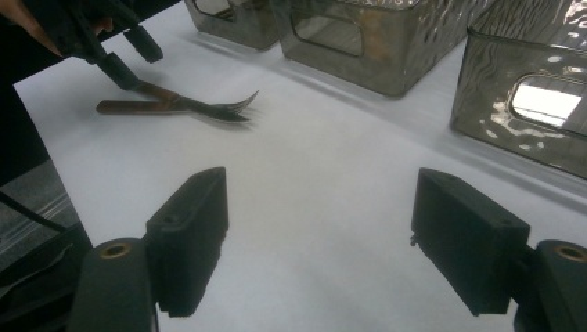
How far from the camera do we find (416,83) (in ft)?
0.873

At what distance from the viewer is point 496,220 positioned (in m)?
0.068

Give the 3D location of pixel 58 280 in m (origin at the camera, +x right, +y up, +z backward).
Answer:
(-0.234, -0.114, -0.298)

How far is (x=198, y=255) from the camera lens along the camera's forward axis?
74mm

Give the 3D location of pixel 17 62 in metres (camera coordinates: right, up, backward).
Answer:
(-0.930, 0.349, -1.010)

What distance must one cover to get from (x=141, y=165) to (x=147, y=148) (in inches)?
0.83

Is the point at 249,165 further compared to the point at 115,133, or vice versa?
the point at 115,133

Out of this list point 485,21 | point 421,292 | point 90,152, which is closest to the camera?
point 421,292

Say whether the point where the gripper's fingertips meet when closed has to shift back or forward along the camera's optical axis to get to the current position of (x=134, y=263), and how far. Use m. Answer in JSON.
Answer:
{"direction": "back", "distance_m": 0.052}

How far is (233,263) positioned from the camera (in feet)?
0.630

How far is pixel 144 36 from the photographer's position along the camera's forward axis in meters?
0.339

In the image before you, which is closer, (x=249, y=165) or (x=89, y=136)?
(x=249, y=165)

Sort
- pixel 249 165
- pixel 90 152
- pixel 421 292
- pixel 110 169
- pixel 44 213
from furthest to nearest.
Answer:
pixel 44 213 > pixel 90 152 > pixel 110 169 > pixel 249 165 > pixel 421 292

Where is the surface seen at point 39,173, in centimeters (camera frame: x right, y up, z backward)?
(-114.4, -3.4, -134.7)

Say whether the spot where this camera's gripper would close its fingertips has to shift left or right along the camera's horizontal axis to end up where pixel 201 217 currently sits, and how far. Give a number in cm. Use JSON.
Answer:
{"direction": "left", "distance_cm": 3.2}

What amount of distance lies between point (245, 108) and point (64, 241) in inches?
13.07

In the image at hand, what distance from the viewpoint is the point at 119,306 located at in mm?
50

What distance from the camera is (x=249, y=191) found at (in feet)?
0.743

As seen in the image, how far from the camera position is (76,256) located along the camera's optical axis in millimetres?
322

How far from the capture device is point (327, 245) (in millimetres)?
187

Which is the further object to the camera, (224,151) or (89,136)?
(89,136)

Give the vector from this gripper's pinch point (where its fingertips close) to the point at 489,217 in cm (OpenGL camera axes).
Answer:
(3.7, -0.6, 4.3)

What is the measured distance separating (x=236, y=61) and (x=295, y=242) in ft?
0.815

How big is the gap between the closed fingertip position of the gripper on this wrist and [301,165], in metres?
0.121

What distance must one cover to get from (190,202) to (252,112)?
0.721ft

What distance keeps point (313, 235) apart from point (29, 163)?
5.053 feet

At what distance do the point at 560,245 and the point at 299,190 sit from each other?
16.3 centimetres
